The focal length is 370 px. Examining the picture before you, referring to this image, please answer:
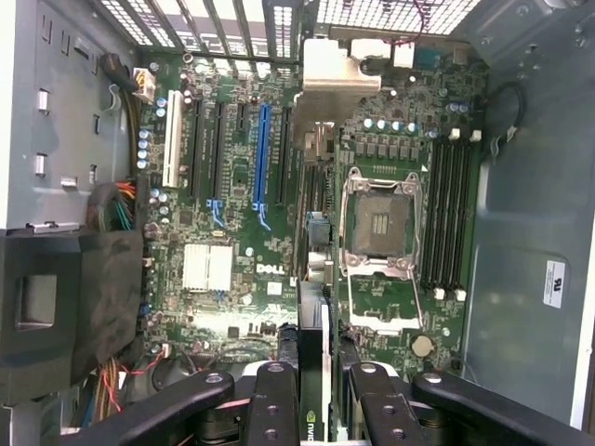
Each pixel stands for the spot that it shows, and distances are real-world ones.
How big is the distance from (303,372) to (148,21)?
0.284 metres

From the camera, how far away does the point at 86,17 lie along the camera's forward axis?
0.836 feet

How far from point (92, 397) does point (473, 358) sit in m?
0.328

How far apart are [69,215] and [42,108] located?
7.3 cm

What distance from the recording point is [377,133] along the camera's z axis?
0.343 meters

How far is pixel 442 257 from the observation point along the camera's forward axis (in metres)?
0.348

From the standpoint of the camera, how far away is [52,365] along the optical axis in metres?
0.221

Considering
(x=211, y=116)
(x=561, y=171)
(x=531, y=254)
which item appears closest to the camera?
(x=561, y=171)

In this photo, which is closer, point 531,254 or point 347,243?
point 531,254

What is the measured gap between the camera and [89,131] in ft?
0.894

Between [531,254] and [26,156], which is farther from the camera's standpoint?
[531,254]

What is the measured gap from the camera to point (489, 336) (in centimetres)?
31.1

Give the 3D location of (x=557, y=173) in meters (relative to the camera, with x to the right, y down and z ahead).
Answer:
(0.175, -0.036, 0.243)

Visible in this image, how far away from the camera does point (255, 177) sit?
33.9 cm

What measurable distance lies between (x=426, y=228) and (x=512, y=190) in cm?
8.0

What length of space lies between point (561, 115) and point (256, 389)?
266 mm

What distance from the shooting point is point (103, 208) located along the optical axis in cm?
27.4

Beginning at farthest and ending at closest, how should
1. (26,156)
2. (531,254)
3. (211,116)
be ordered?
1. (211,116)
2. (531,254)
3. (26,156)

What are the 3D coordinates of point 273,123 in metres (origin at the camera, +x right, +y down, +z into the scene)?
(-0.021, -0.097, 0.340)

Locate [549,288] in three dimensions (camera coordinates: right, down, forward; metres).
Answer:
(0.170, 0.041, 0.244)

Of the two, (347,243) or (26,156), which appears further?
(347,243)

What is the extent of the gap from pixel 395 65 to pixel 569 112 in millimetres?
137

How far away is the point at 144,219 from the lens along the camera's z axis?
33.3cm
